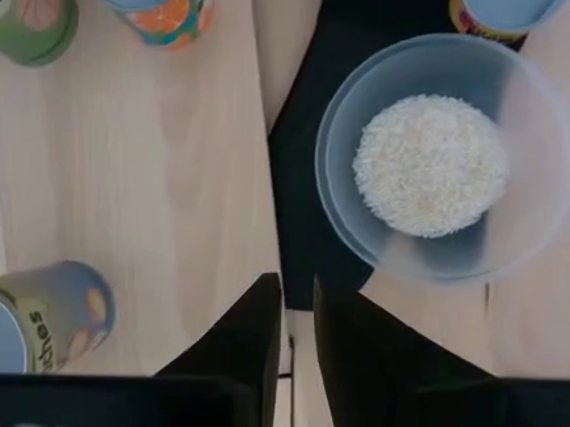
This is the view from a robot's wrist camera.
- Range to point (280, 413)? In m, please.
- 0.327 m, roughly.
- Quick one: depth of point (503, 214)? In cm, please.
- 29.4 cm from the camera.
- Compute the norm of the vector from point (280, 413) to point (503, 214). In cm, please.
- Around 21.8 cm, point to point.
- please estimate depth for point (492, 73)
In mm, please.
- It's roughly 281 mm from the lens.
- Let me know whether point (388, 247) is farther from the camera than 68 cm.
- No.
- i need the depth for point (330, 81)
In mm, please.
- It's roughly 316 mm from the lens.
